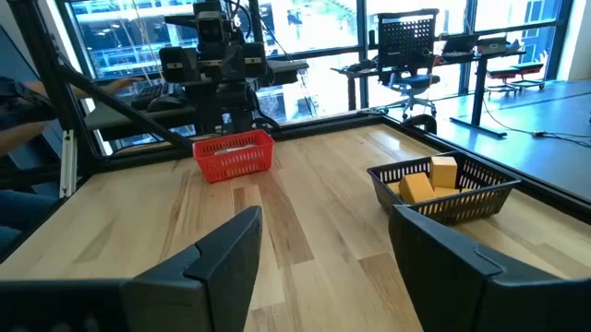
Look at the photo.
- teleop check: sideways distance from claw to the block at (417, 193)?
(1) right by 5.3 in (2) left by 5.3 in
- 1
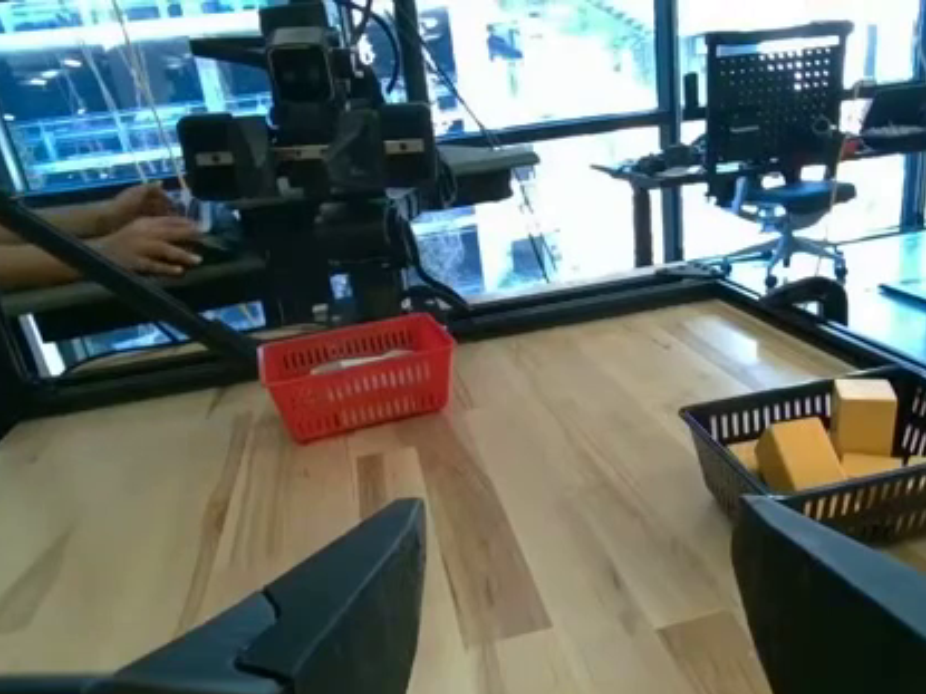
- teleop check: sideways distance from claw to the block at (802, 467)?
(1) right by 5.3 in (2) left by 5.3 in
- 1
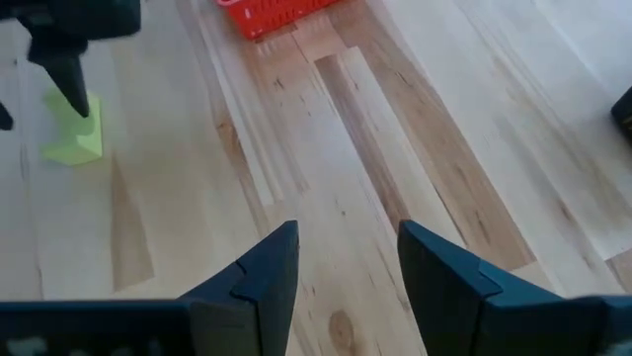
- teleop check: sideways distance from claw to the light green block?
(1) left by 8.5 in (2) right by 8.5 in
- 1
